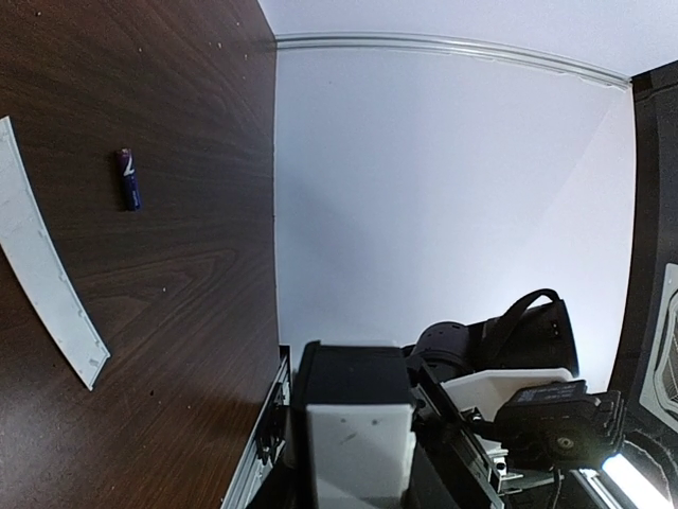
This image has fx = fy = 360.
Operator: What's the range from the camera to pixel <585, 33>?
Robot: 542 millimeters.
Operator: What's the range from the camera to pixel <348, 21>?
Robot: 625 millimeters.
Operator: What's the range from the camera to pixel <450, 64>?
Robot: 723 millimeters.
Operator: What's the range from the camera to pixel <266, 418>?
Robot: 575 millimeters.
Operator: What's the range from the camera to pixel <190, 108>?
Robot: 299 millimeters.
